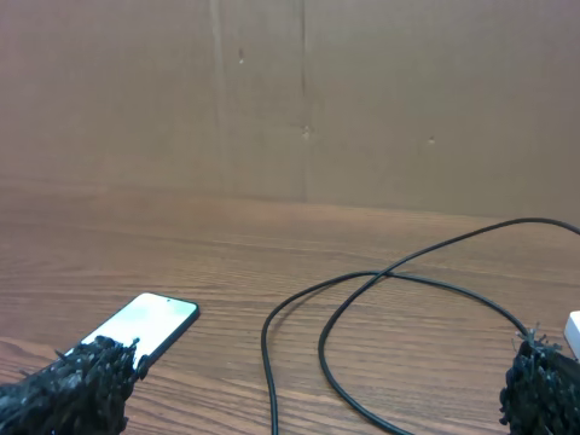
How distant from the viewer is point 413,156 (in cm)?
58.1

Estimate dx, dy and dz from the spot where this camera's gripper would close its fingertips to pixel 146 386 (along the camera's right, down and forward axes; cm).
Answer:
(-12.6, 10.5, 24.0)

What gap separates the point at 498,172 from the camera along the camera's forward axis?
21.72 inches

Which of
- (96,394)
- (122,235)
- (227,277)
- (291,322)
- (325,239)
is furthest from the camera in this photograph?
(122,235)

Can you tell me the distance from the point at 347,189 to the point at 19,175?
673mm

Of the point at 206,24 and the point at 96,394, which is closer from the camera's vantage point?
the point at 96,394

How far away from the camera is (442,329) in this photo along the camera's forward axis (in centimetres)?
36.7

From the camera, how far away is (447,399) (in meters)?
0.297

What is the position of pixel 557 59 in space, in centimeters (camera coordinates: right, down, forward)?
(34.6, -20.4, 47.3)

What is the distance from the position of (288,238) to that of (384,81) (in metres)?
0.264

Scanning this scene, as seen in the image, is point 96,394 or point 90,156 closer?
point 96,394

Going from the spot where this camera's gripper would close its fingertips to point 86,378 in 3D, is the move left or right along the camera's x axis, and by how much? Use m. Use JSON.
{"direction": "left", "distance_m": 0.048}

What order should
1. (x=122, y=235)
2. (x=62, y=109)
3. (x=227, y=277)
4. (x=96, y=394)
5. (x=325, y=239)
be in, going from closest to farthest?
(x=96, y=394) < (x=227, y=277) < (x=325, y=239) < (x=122, y=235) < (x=62, y=109)

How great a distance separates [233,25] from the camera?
0.590m

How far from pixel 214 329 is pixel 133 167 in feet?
1.511

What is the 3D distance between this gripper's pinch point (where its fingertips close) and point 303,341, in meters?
0.285

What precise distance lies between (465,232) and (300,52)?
0.355m

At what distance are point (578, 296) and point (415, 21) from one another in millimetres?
395

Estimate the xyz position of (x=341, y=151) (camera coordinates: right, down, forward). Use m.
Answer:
(0.082, -0.104, 0.614)

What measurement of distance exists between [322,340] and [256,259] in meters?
0.175

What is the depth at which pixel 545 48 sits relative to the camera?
0.472 metres

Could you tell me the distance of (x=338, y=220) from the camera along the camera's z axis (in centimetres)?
59.6

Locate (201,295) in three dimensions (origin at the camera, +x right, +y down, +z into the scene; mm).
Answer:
(-97, 86, 446)

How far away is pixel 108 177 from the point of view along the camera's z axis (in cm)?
77.4

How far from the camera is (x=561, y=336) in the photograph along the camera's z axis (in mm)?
346

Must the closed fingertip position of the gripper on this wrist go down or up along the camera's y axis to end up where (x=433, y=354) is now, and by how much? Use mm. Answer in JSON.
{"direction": "down", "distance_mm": 88}

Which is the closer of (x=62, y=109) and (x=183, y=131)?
(x=183, y=131)
